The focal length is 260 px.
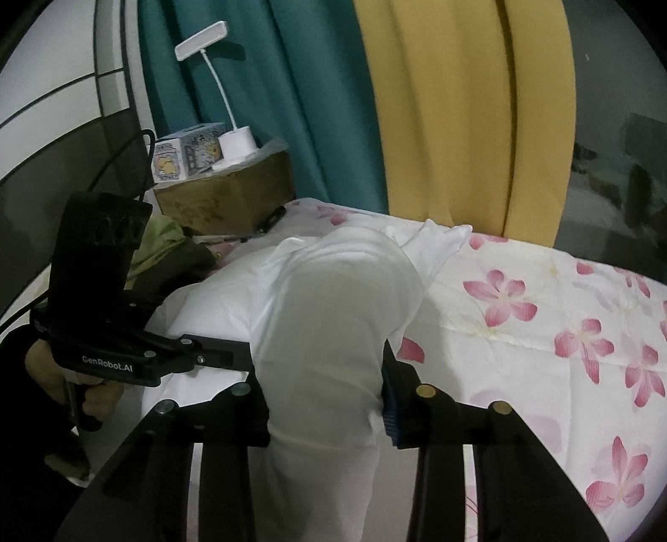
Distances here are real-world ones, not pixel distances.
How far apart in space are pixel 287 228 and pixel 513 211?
402mm

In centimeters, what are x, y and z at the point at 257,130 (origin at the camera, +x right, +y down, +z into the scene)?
(-17.7, -33.0, 52.7)

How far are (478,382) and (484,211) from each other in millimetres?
290

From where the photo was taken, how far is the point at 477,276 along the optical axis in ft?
1.02

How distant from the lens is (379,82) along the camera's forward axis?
302mm

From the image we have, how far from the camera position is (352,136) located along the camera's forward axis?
0.40 meters

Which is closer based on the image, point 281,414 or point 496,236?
point 281,414

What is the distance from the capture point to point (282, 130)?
47.7 centimetres

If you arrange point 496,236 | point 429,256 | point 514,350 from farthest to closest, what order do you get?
1. point 496,236
2. point 514,350
3. point 429,256

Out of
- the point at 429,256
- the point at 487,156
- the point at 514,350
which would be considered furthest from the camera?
the point at 487,156

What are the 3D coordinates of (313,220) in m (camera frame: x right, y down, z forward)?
(-0.038, -0.098, 0.496)

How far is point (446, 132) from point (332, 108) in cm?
18.8

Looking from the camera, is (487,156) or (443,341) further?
(487,156)

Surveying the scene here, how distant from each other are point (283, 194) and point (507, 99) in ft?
1.56

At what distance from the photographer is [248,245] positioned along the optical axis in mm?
454

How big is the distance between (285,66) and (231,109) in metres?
0.24

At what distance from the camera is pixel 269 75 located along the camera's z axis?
0.37m

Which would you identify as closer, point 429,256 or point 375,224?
point 429,256

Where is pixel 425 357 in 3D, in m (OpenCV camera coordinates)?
(0.089, 0.083, 0.231)

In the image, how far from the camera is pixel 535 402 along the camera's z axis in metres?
0.16

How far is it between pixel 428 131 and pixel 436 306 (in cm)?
23.7

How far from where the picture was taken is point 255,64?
40.4 centimetres

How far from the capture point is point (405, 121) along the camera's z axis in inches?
12.82
